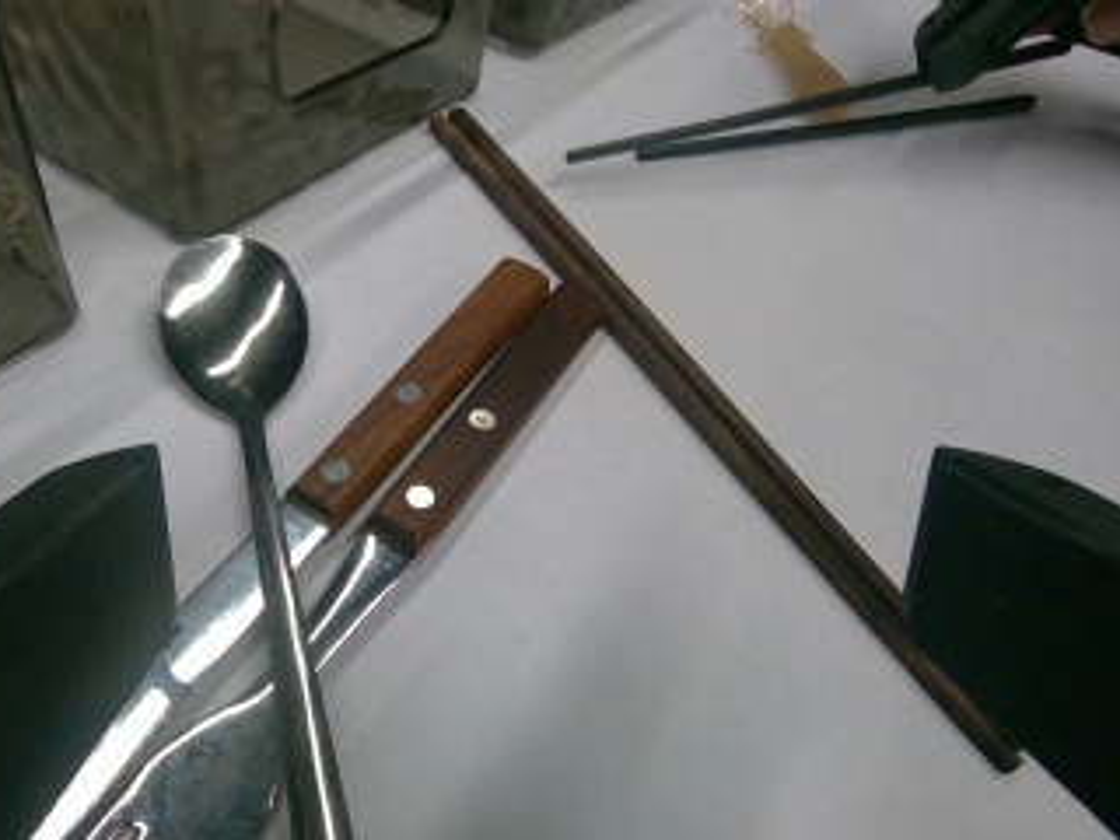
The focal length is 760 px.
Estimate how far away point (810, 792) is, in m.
0.14
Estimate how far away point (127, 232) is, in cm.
21.7
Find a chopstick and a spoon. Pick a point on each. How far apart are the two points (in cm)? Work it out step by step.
Chopstick: pixel (831, 551), depth ≈ 17.4 cm
Spoon: pixel (236, 316), depth ≈ 18.6 cm
Gap in the image plane ≈ 15.1 cm
Depth gap = 18.6 - 17.4 = 1.2 cm
Total distance = √(gap in the image plane² + depth gap²) = √(15.1² + 1.2²) = 15.1 cm
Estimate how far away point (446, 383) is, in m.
0.18
